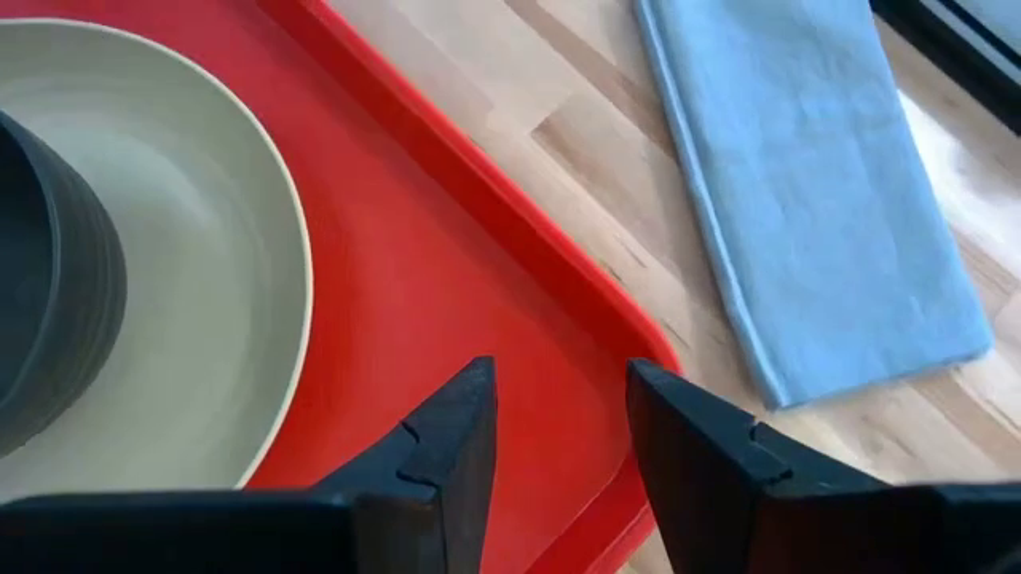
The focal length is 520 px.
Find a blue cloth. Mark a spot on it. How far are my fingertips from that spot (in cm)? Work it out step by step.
Where the fingertips would meet: at (571, 376), depth ≈ 10.9 cm
Blue cloth: at (814, 208), depth ≈ 25.2 cm
Ahead = object depth − fingertip depth = 25.2 − 10.9 = 14.3 cm
Right of the fingertips ≈ 13.2 cm
Down from the fingertips ≈ -5.7 cm
Straight-line distance = √(ahead² + right² + down²) = √(14.3² + 13.2² + (-5.7)²) = 20.3 cm
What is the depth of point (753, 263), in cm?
24.7
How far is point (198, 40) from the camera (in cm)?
26.4
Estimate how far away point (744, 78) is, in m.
0.26
